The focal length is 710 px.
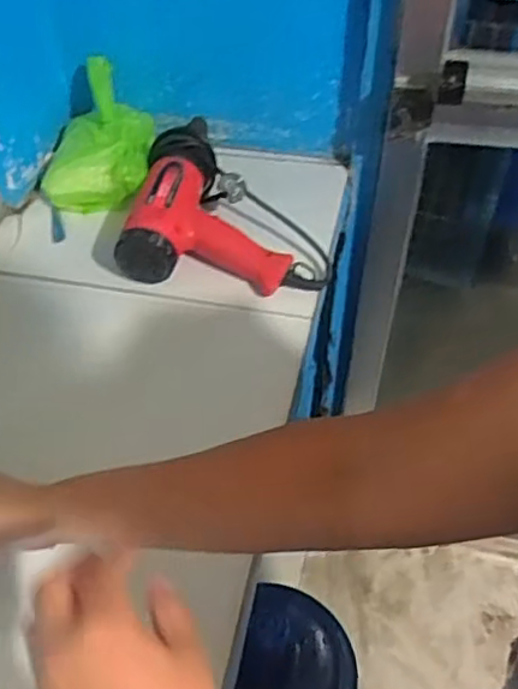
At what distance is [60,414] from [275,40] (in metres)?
0.519

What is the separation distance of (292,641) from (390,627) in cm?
48.1

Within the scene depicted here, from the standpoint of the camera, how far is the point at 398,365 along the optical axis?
72.35 inches

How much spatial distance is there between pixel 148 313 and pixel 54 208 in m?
0.225

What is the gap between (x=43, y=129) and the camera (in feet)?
3.032

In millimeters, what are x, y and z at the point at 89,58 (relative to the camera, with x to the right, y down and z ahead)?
(-218, -364, 906)

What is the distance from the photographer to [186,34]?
2.920ft

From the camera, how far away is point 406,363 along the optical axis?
1.836 metres

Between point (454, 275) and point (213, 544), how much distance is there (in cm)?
178.1

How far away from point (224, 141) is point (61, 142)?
8.65 inches

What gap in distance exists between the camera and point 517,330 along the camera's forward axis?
1.868 meters

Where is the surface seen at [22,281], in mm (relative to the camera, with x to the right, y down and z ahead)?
(-277, -73, 804)

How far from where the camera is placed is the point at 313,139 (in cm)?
96.6

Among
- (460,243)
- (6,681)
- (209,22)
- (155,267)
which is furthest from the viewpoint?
(460,243)

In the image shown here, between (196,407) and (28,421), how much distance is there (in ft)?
0.644

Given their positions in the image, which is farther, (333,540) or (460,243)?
(460,243)

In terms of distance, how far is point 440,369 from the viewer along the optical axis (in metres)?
1.819

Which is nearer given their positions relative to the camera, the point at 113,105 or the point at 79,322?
the point at 79,322

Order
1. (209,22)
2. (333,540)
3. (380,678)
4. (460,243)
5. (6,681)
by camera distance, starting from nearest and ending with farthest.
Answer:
(333,540) < (6,681) < (209,22) < (380,678) < (460,243)

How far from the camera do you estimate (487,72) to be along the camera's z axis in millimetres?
774

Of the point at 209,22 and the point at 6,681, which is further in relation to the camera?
the point at 209,22

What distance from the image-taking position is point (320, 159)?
38.64 inches

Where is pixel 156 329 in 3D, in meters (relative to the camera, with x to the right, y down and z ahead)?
(-0.117, -0.016, 0.794)
